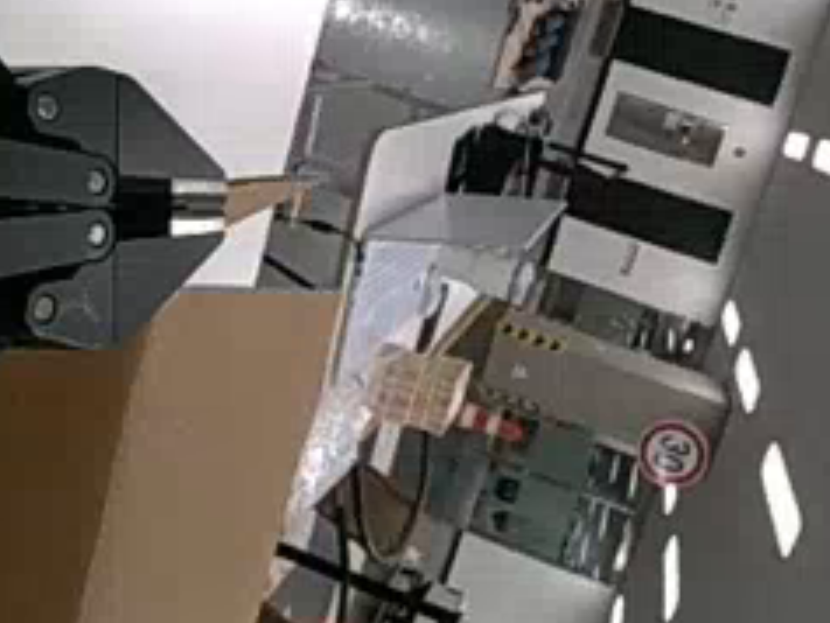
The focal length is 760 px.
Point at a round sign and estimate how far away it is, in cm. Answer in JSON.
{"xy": [674, 446], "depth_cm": 493.6}
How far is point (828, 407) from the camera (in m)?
5.140
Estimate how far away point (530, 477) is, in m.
12.085
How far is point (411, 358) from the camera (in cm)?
133.3
